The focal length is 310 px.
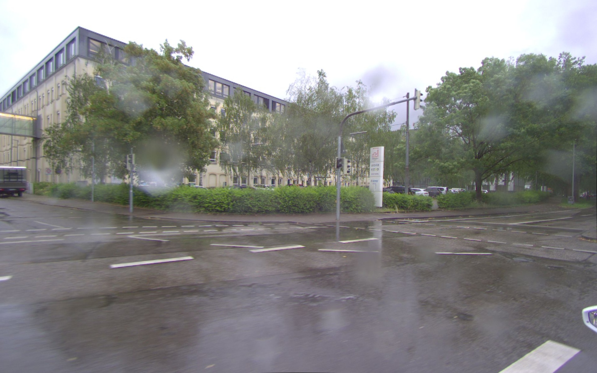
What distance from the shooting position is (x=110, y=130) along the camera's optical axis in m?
19.3

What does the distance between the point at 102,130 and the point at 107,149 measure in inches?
349

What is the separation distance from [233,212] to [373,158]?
1070 centimetres

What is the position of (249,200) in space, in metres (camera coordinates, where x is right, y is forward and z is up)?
(-2.70, 16.06, -0.62)

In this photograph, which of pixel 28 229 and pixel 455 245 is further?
pixel 28 229

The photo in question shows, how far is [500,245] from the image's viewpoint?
8547mm

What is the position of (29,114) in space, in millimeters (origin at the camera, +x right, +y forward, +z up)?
(-41127, 46381, 10756)

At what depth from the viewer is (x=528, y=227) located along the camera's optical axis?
41.3 ft

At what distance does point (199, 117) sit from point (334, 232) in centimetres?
1089

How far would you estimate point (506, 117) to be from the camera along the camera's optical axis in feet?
75.0

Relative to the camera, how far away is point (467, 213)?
2200 centimetres

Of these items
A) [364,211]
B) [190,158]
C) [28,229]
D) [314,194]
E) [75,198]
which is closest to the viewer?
[28,229]

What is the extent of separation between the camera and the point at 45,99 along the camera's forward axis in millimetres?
45329

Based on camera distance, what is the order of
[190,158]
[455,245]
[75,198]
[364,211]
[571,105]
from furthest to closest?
[75,198] → [571,105] → [190,158] → [364,211] → [455,245]

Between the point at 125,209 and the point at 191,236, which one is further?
the point at 125,209

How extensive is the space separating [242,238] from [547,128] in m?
24.0

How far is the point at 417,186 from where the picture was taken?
4124 cm

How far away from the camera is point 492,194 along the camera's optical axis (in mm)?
30778

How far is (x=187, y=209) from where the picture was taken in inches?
653

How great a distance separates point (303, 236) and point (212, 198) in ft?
17.2

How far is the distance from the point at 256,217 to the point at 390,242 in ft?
24.5

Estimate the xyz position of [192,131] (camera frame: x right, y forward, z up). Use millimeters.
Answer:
(-6758, 19164, 3430)

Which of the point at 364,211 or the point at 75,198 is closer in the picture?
the point at 364,211
